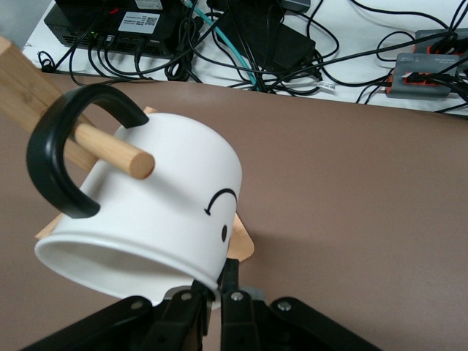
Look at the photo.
Tell me the width of the cup in the real world. (Unit: centimeters)
9.7 cm
